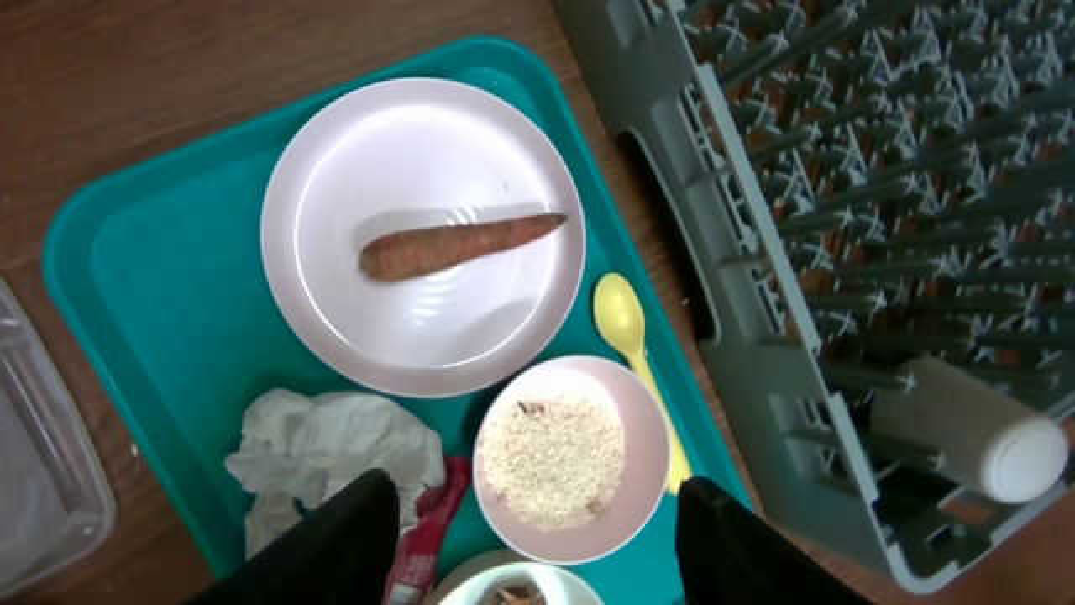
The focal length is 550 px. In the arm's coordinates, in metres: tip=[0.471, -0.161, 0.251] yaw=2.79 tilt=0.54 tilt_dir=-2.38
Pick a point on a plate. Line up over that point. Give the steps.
Plate: pixel (420, 153)
Spot straight below the gripper: (432, 369)
Error right in the picture ≈ -0.010 m
Error up in the picture ≈ 0.131 m
Picture right, in the arm's axes = (cos(yaw), sin(yaw)) = (cos(2.79), sin(2.79)) = (-0.939, 0.344)
Picture up, in the arm's axes = (-sin(yaw), cos(yaw)) = (-0.344, -0.939)
Move = error right × picture right + error up × picture up = -0.010 × (-0.939, 0.344) + 0.131 × (-0.344, -0.939) = (-0.036, -0.126) m
New position = tip + move = (0.471, -0.161) + (-0.036, -0.126) = (0.435, -0.287) m
Distance to move = √((-0.036)² + (-0.126)²) = 0.131 m
Lined up already (within 0.02 m)? 0.131 ≥ 0.02, so no
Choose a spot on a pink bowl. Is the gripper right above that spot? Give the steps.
Pink bowl: pixel (576, 375)
Spot straight below the gripper: (432, 369)
Error right in the picture ≈ 0.087 m
Error up in the picture ≈ -0.003 m
Picture right, in the arm's axes = (cos(yaw), sin(yaw)) = (cos(2.79), sin(2.79)) = (-0.939, 0.344)
Picture up, in the arm's axes = (-sin(yaw), cos(yaw)) = (-0.344, -0.939)
Move = error right × picture right + error up × picture up = 0.087 × (-0.939, 0.344) + (-0.003) × (-0.344, -0.939) = (-0.081, 0.033) m
New position = tip + move = (0.471, -0.161) + (-0.081, 0.033) = (0.390, -0.128) m
Distance to move = √((-0.081)² + 0.033²) = 0.087 m
Lined up (within 0.02 m)? 0.087 ≥ 0.02, so no
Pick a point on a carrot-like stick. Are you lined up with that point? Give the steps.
Carrot-like stick: pixel (412, 252)
Spot straight below the gripper: (432, 369)
Error right in the picture ≈ -0.014 m
Error up in the picture ≈ 0.067 m
Picture right, in the arm's axes = (cos(yaw), sin(yaw)) = (cos(2.79), sin(2.79)) = (-0.939, 0.344)
Picture up, in the arm's axes = (-sin(yaw), cos(yaw)) = (-0.344, -0.939)
Move = error right × picture right + error up × picture up = -0.014 × (-0.939, 0.344) + 0.067 × (-0.344, -0.939) = (-0.010, -0.068) m
New position = tip + move = (0.471, -0.161) + (-0.010, -0.068) = (0.461, -0.229) m
Distance to move = √((-0.010)² + (-0.068)²) = 0.069 m
Lined up (within 0.02 m)? 0.069 ≥ 0.02, so no
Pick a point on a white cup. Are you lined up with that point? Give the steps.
White cup: pixel (1001, 444)
Spot straight below the gripper: (432, 369)
Error right in the picture ≈ 0.319 m
Error up in the picture ≈ -0.039 m
Picture right, in the arm's axes = (cos(yaw), sin(yaw)) = (cos(2.79), sin(2.79)) = (-0.939, 0.344)
Picture up, in the arm's axes = (-sin(yaw), cos(yaw)) = (-0.344, -0.939)
Move = error right × picture right + error up × picture up = 0.319 × (-0.939, 0.344) + (-0.039) × (-0.344, -0.939) = (-0.286, 0.146) m
New position = tip + move = (0.471, -0.161) + (-0.286, 0.146) = (0.185, -0.015) m
Distance to move = √((-0.286)² + 0.146²) = 0.321 m
Lined up (within 0.02 m)? 0.321 ≥ 0.02, so no
